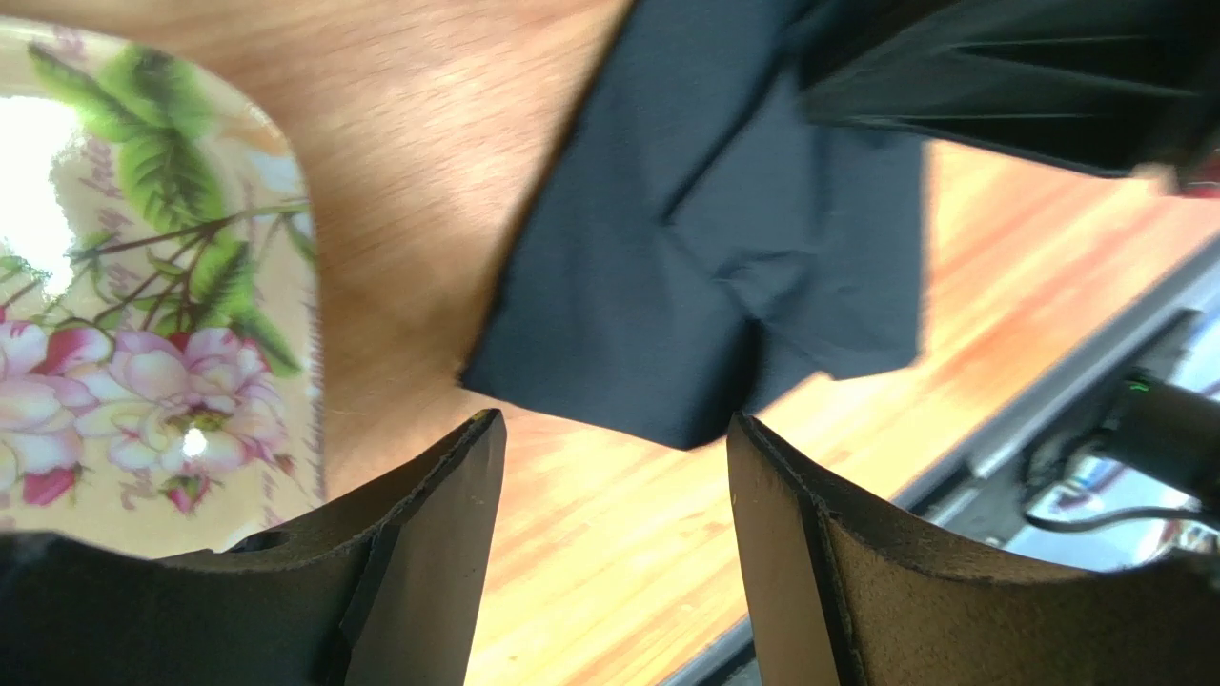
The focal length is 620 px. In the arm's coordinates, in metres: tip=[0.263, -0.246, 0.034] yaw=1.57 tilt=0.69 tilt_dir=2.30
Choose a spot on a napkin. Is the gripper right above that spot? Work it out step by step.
Napkin: pixel (717, 272)
Going straight down, the gripper lands at: (567, 383)
Error right in the image: about 0.050 m
Error up in the image: about 0.023 m
Image right, in the arm's axes = (cos(yaw), sin(yaw)) = (cos(1.57), sin(1.57)) = (0.001, 1.000)
Image up, in the arm's axes = (-sin(yaw), cos(yaw)) = (-1.000, 0.001)
Move = error right * image right + error up * image up = 0.050 * (0.001, 1.000) + 0.023 * (-1.000, 0.001) = (-0.023, 0.050) m
New position = tip + move = (0.263, -0.246) + (-0.023, 0.050) = (0.240, -0.196) m
Length of the move = sqrt((-0.023)^2 + 0.050^2) = 0.055 m
Lined up (within 0.02 m)? 0.055 >= 0.02, so no
